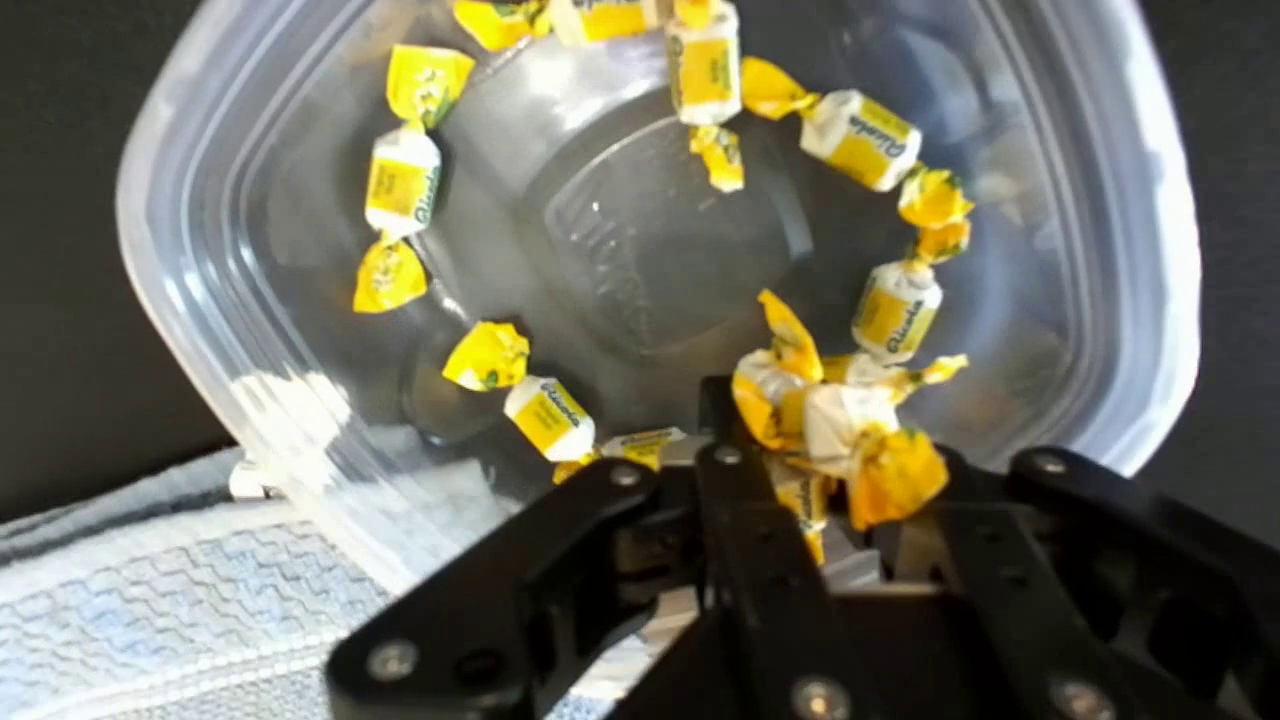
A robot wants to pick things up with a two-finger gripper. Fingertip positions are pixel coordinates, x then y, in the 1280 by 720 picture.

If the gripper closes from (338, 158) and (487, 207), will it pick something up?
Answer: Yes

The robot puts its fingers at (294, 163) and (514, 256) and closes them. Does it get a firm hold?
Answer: Yes

